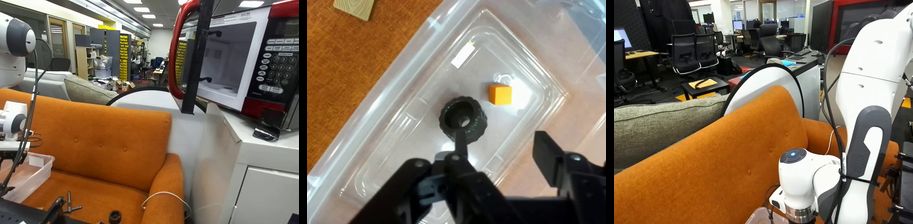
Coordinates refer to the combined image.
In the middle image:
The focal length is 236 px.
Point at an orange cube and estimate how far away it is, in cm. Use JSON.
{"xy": [500, 96], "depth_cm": 32.5}
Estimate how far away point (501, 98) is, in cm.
32.7
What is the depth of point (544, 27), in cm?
26.9
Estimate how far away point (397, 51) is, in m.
0.303
